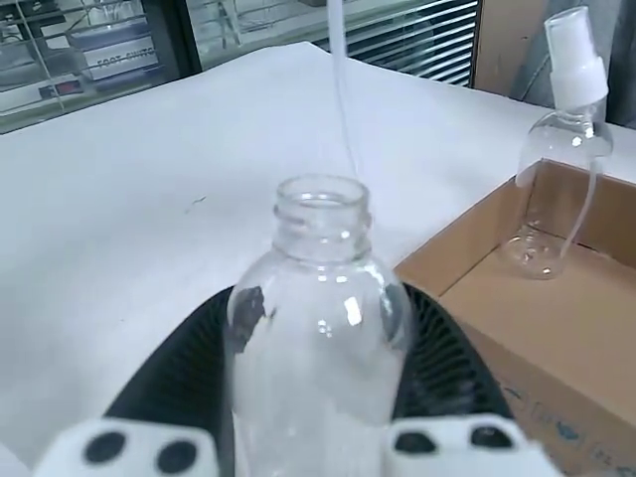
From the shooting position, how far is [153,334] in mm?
270

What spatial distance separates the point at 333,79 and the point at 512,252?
1.306 ft

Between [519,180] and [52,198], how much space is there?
1.260ft

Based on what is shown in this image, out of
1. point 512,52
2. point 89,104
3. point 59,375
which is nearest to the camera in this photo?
point 59,375

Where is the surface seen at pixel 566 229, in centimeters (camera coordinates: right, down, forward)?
(13.9, -0.6, 26.2)

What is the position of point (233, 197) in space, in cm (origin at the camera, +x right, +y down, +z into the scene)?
(-8.2, -3.6, 38.5)

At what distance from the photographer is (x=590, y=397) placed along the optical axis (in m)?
0.163

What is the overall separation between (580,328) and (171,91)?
556 mm

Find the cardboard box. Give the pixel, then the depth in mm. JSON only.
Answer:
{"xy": [537, 309], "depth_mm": 261}

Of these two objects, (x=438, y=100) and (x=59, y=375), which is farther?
(x=438, y=100)

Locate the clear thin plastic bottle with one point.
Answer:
(320, 234)

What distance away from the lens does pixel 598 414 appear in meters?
0.165

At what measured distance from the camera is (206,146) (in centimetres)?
46.6

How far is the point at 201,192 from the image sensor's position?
1.294ft

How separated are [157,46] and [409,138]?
0.418 m

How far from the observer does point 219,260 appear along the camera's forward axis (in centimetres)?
32.1

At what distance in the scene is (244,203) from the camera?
377mm

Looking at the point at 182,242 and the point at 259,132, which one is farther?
the point at 259,132

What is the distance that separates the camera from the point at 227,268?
31.3 centimetres
